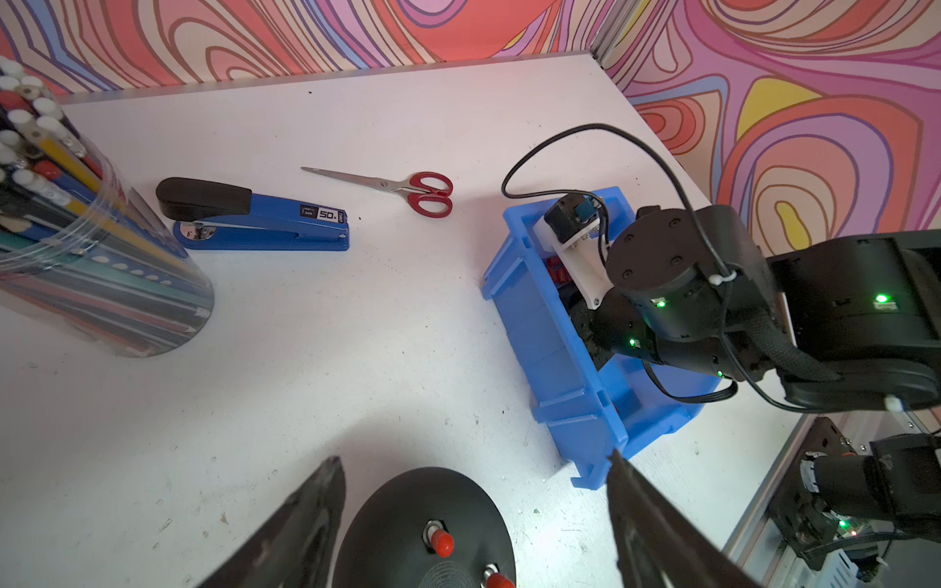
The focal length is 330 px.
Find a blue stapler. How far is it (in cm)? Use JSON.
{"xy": [223, 217], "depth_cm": 29.1}
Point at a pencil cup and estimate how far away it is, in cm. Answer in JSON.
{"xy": [99, 272], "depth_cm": 18.8}
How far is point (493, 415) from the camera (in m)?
0.337
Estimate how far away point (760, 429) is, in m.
0.437
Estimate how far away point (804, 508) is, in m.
0.382
